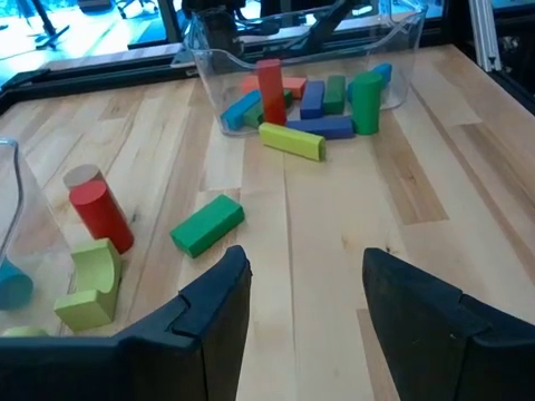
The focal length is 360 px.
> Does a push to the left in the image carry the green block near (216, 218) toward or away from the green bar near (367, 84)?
away from
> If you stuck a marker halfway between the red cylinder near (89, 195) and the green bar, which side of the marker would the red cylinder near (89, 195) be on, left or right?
left
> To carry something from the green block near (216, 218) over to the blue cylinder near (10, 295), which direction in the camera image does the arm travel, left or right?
left
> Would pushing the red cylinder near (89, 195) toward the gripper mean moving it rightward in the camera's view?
yes
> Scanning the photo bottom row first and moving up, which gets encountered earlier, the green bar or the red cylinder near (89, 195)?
the red cylinder
